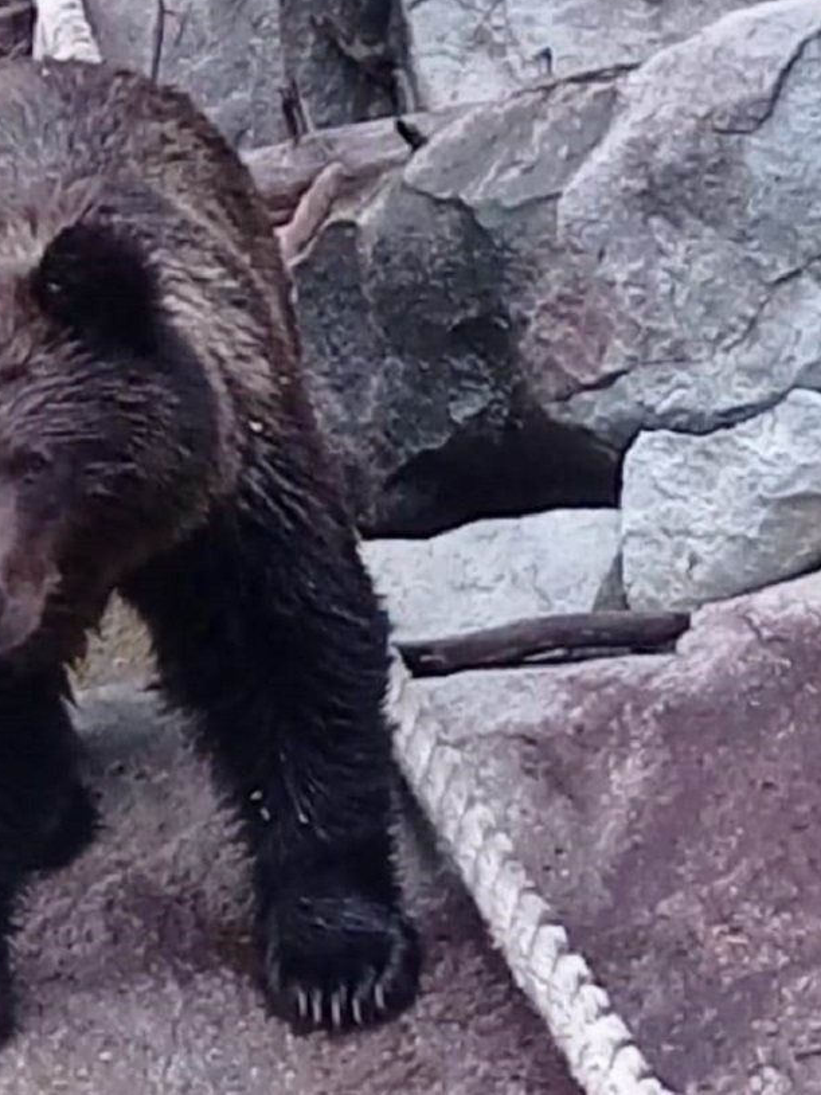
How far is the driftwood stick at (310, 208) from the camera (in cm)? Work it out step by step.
Endpoints: (344, 166), (281, 253)
Actual span ≈ 23.9 cm
Span in the image = √((344 - 281)² + (253 - 166)²) = 107 px
Focal length ≈ 3100 px
Depth = focal length · actual span / span in the image = 3100 · 23.9 / 107 = 692.4 cm
